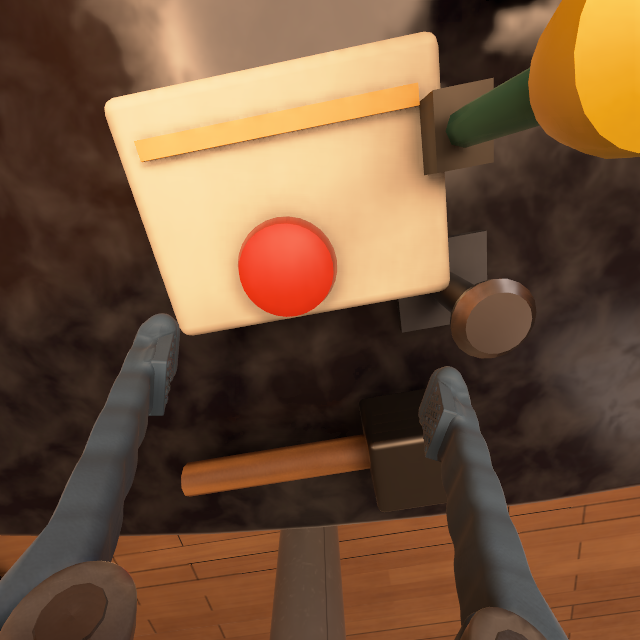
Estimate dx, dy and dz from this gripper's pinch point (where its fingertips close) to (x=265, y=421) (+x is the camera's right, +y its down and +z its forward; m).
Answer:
(-0.044, 0.070, 0.144)

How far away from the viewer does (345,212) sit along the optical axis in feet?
0.649

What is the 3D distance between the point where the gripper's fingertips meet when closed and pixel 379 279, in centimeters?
7.6

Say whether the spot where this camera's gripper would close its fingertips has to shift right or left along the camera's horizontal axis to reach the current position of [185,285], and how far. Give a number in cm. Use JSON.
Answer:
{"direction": "left", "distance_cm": 7.6}

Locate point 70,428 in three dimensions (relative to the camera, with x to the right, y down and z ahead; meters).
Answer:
(-0.232, 0.101, 0.317)

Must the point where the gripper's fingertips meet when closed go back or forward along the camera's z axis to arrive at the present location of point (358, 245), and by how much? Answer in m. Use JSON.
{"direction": "forward", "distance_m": 0.030}

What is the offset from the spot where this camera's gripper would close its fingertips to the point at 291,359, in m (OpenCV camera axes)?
(-0.018, 0.010, 0.122)

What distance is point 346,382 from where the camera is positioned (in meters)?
0.306

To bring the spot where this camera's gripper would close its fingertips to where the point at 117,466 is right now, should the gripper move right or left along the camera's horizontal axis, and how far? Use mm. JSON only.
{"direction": "left", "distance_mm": 43}

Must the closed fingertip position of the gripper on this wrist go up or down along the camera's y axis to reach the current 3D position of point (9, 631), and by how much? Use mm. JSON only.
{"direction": "down", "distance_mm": 21}

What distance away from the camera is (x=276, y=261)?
0.189 meters

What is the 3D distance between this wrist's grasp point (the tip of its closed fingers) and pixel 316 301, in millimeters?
43

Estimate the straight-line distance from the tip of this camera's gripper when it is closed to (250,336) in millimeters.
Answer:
125

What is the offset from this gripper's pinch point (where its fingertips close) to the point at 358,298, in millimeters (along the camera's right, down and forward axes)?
(32, -38, 41)

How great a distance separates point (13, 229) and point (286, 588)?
2.553ft

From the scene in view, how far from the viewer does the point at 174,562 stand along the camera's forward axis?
4.916 feet

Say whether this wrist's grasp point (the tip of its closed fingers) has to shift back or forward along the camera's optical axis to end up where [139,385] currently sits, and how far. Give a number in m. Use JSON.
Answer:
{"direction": "back", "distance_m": 0.060}

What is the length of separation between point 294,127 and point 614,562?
227.2 centimetres

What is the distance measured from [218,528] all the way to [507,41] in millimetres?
486

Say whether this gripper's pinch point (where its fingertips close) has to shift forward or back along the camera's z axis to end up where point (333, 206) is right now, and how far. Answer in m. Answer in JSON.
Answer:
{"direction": "forward", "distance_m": 0.022}
